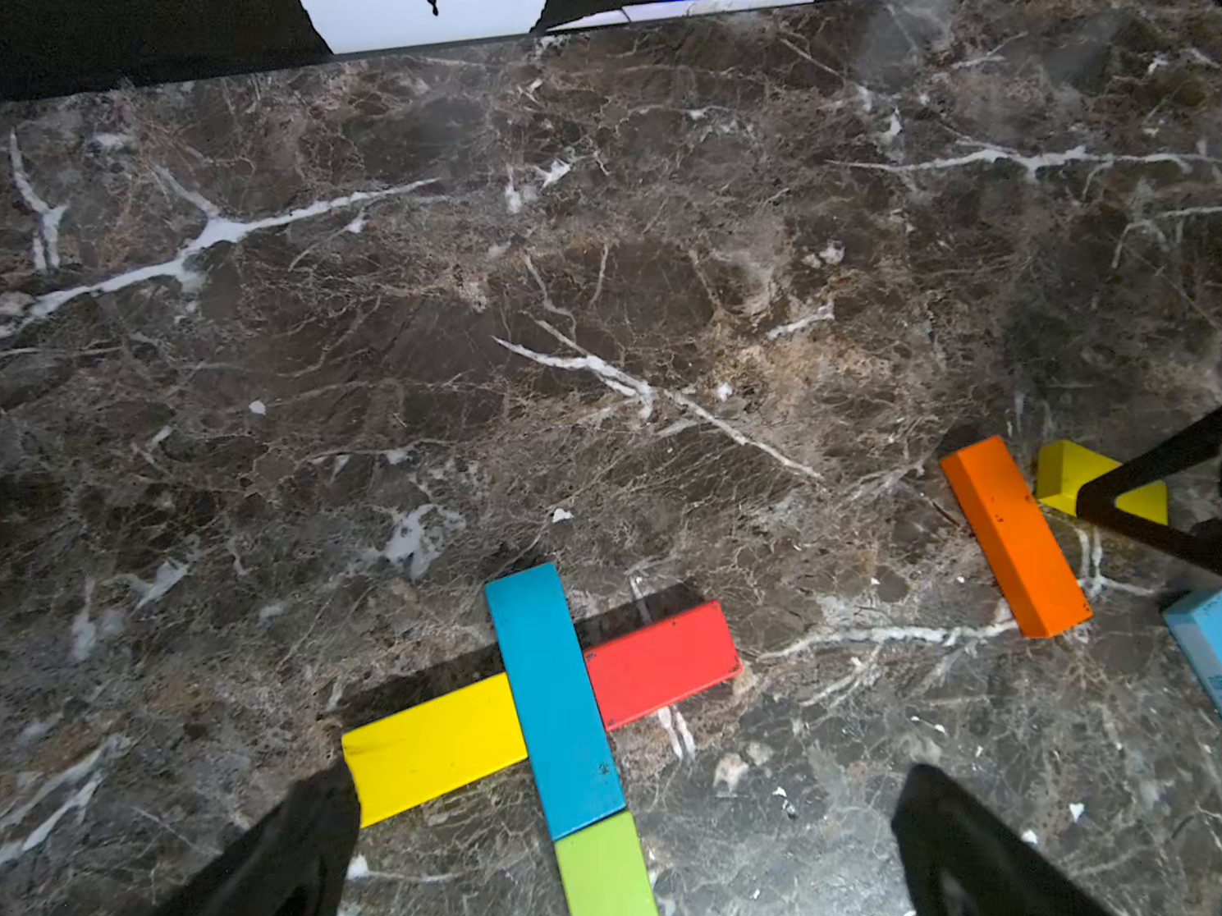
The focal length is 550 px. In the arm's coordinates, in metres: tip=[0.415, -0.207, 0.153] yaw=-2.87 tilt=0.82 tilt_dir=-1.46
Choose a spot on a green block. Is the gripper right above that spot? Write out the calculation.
Green block: at (610, 897)
Where the gripper would land: (562, 734)
Error right in the picture ≈ 0.018 m
Error up in the picture ≈ -0.050 m
Picture right, in the arm's axes = (cos(yaw), sin(yaw)) = (cos(-2.87), sin(-2.87)) = (-0.963, -0.268)
Picture up, in the arm's axes = (-sin(yaw), cos(yaw)) = (0.268, -0.963)
Move = error right × picture right + error up × picture up = 0.018 × (-0.963, -0.268) + (-0.050) × (0.268, -0.963) = (-0.031, 0.043) m
Target = tip + move = (0.415, -0.207) + (-0.031, 0.043) = (0.384, -0.164) m
Distance to move = √((-0.031)² + 0.043²) = 0.053 m
Lined up (within 0.02 m)? 0.053 ≥ 0.02, so no
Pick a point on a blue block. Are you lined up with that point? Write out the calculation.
Blue block: at (572, 767)
Where the gripper would land: (562, 734)
Error right in the picture ≈ 0.003 m
Error up in the picture ≈ -0.010 m
Picture right, in the arm's axes = (cos(yaw), sin(yaw)) = (cos(-2.87), sin(-2.87)) = (-0.963, -0.268)
Picture up, in the arm's axes = (-sin(yaw), cos(yaw)) = (0.268, -0.963)
Move = error right × picture right + error up × picture up = 0.003 × (-0.963, -0.268) + (-0.010) × (0.268, -0.963) = (-0.006, 0.009) m
Target = tip + move = (0.415, -0.207) + (-0.006, 0.009) = (0.409, -0.198) m
Distance to move = √((-0.006)² + 0.009²) = 0.011 m
Lined up (within 0.02 m)? 0.011 < 0.02, so yes
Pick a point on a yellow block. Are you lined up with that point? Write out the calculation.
Yellow block: at (451, 740)
Where the gripper would land: (562, 734)
Error right in the picture ≈ -0.040 m
Error up in the picture ≈ -0.001 m
Picture right, in the arm's axes = (cos(yaw), sin(yaw)) = (cos(-2.87), sin(-2.87)) = (-0.963, -0.268)
Picture up, in the arm's axes = (-sin(yaw), cos(yaw)) = (0.268, -0.963)
Move = error right × picture right + error up × picture up = -0.040 × (-0.963, -0.268) + (-0.001) × (0.268, -0.963) = (0.038, 0.012) m
Target = tip + move = (0.415, -0.207) + (0.038, 0.012) = (0.453, -0.195) m
Distance to move = √(0.038² + 0.012²) = 0.040 m
Lined up (within 0.02 m)? 0.040 ≥ 0.02, so no
